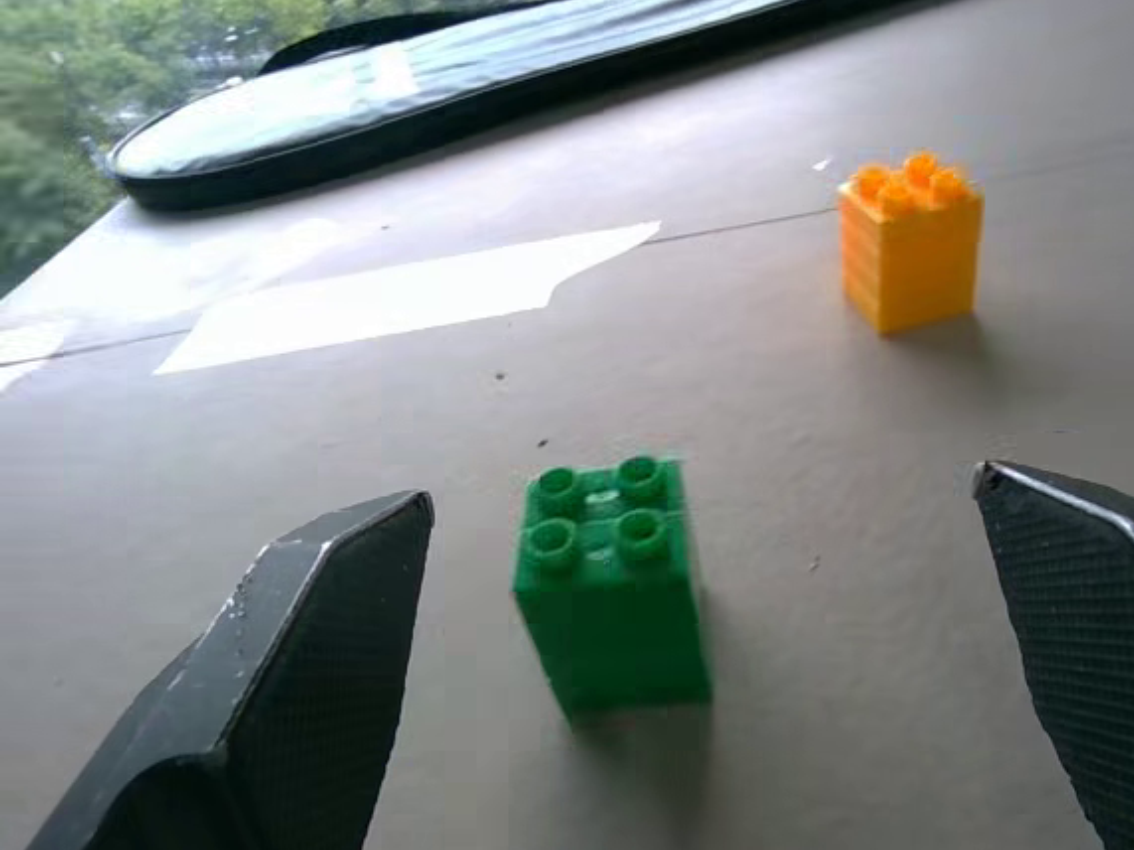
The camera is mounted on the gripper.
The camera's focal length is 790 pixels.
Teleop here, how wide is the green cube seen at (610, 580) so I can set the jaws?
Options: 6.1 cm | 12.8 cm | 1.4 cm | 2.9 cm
2.9 cm

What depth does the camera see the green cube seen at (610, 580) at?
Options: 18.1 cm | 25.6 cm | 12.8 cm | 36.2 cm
12.8 cm

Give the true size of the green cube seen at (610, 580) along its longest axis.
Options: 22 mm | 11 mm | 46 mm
46 mm

